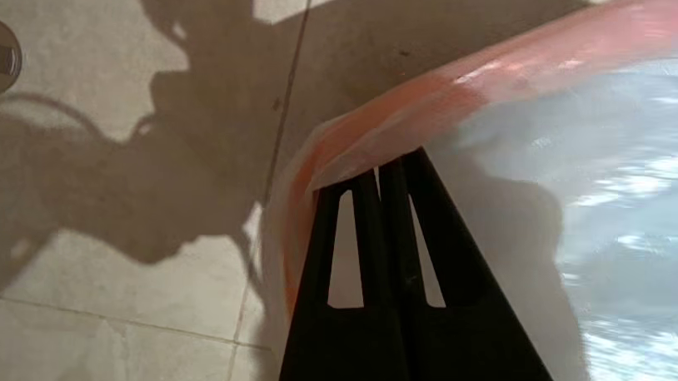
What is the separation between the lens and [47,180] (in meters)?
0.407

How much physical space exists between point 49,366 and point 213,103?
10.07 inches

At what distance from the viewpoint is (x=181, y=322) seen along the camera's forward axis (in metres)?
0.438

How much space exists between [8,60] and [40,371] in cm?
25.0

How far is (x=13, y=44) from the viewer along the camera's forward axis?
38.4 centimetres

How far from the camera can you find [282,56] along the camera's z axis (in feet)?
1.301

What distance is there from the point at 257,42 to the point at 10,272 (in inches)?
10.44

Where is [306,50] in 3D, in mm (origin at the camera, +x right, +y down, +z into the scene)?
(-24, -103, 396)

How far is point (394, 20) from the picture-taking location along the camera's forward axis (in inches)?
15.56

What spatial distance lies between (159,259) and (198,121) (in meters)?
0.115

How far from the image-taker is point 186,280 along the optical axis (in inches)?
16.95

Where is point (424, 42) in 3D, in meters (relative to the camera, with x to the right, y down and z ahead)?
(0.062, -0.110, 0.401)

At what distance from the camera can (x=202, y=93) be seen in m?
0.399

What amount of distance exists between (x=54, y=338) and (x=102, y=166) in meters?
0.149

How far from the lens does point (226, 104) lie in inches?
15.82

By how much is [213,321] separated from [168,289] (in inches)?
1.74

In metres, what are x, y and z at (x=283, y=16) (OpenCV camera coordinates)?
(-0.041, -0.127, 0.391)

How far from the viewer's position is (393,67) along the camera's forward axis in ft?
1.323
